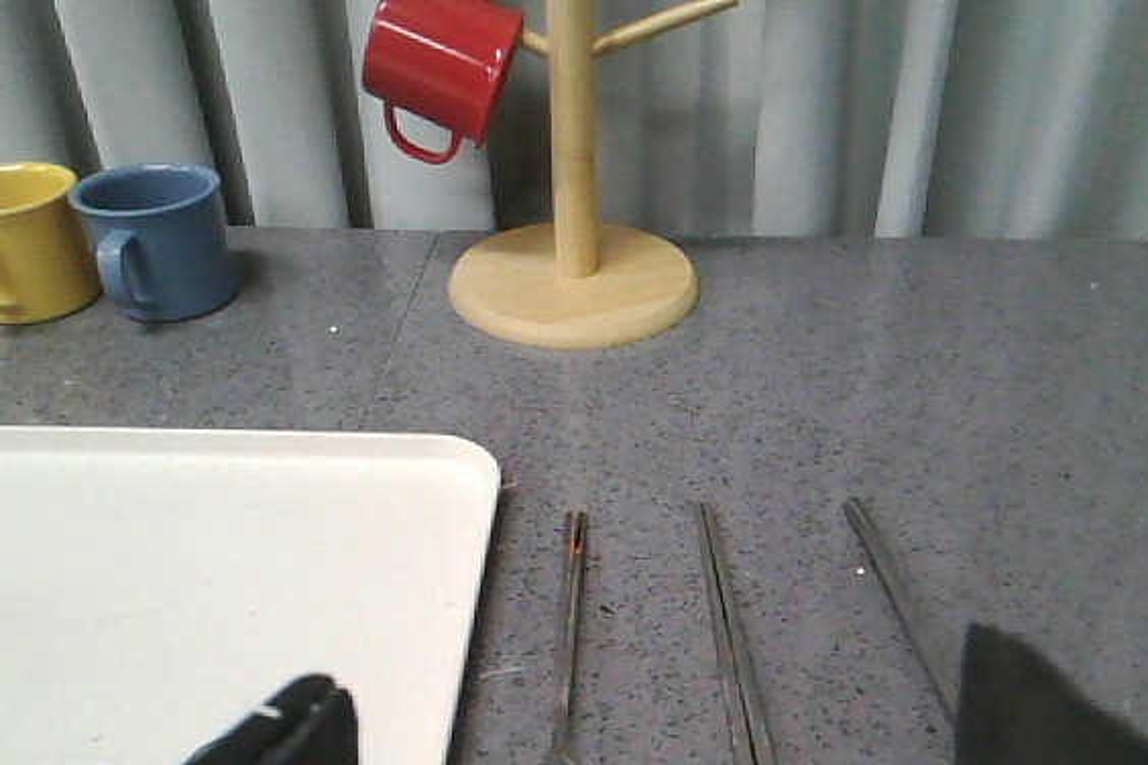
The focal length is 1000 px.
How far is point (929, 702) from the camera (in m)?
0.355
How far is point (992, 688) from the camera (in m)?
0.106
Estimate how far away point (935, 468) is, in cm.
46.8
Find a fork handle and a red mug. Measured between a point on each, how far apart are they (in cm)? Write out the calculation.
Fork handle: at (577, 519), depth ≈ 43.0 cm
Red mug: at (436, 62), depth ≈ 51.2 cm
Gap across the image ≈ 24.1 cm
Depth gap = 51.2 − 43.0 = 8.2 cm
Total distance = √(gap across the image² + depth gap²) = √(24.1² + 8.2²) = 25.5 cm
